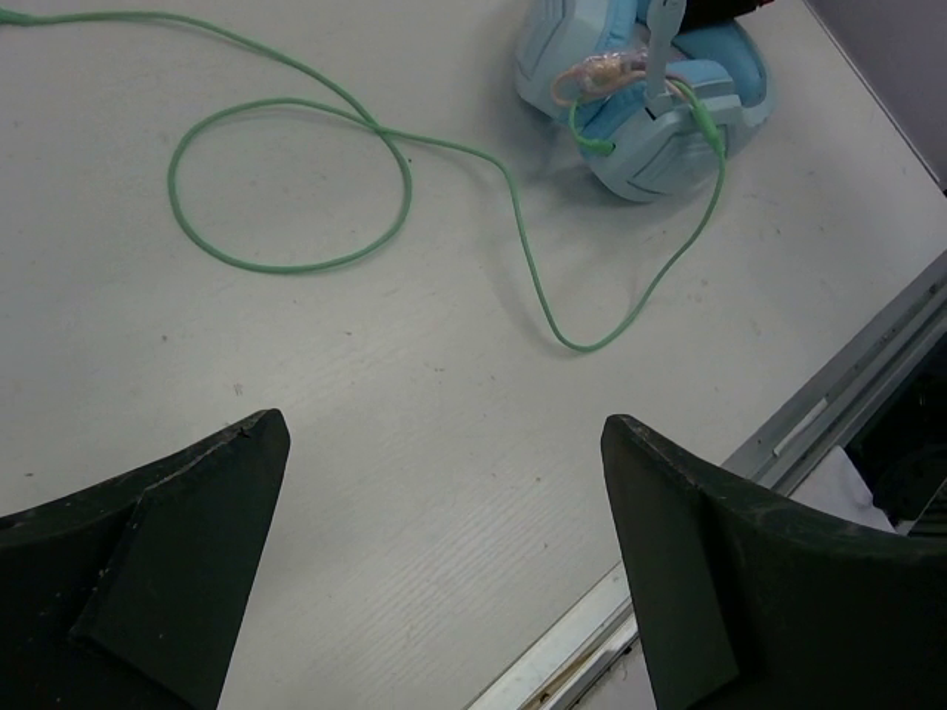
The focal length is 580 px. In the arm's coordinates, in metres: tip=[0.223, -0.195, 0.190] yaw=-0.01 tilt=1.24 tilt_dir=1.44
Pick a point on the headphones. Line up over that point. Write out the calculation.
Headphones: at (642, 141)
Where the gripper would land: (339, 495)
Gap right in the image ≈ 0.151 m
Gap up in the image ≈ 0.205 m
Image right, in the arm's axes = (cos(yaw), sin(yaw)) = (cos(-0.01), sin(-0.01)) = (1.000, -0.010)
Image up, in the arm's axes = (-sin(yaw), cos(yaw)) = (0.010, 1.000)
Move = gap right × image right + gap up × image up = 0.151 × (1.000, -0.010) + 0.205 × (0.010, 1.000) = (0.153, 0.203) m
New position = tip + move = (0.223, -0.195) + (0.153, 0.203) = (0.376, 0.008) m
Distance to move = √(0.153² + 0.203²) = 0.254 m
Already lined up (within 0.02 m)? 0.254 ≥ 0.02, so no
